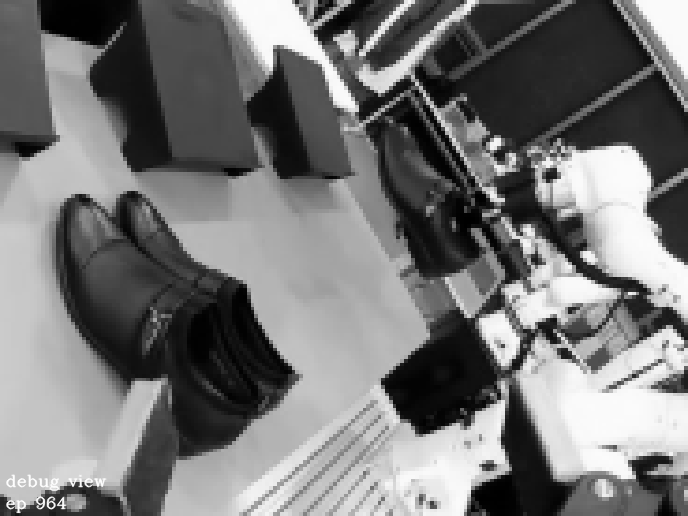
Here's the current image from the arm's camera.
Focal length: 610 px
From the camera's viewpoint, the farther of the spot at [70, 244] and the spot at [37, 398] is the spot at [70, 244].
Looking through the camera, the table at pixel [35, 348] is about 455 millimeters away.
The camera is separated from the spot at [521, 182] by 932 millimeters.
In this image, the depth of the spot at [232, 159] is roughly 795 millimeters.
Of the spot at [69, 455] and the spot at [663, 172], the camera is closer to the spot at [69, 455].
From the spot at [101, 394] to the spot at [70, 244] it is 139 millimeters.
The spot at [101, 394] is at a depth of 491 millimeters.
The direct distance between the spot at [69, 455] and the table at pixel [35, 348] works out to 93 millimeters.
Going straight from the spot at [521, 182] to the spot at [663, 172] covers 3917 millimeters.
